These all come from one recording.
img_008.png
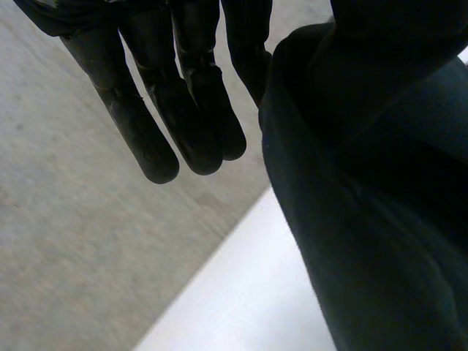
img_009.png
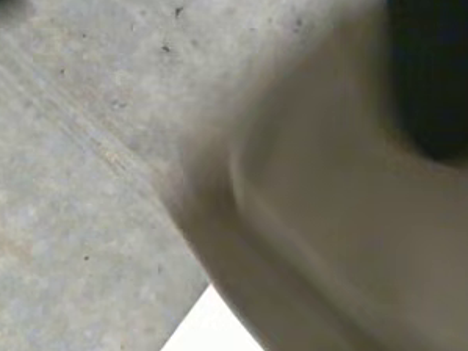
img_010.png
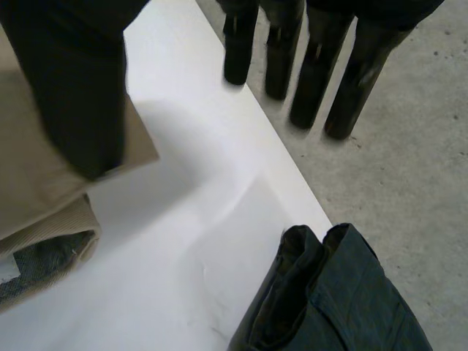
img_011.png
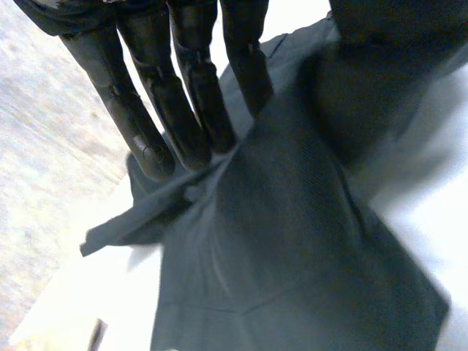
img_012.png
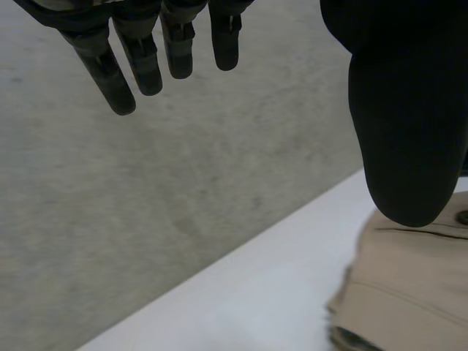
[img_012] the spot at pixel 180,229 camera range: 24.3 inches
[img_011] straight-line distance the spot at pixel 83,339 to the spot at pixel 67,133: 20.2 inches
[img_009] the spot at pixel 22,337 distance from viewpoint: 17.4 inches
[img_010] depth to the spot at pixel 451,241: 19.1 inches
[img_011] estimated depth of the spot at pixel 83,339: 12.2 inches
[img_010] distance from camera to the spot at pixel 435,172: 18.1 inches
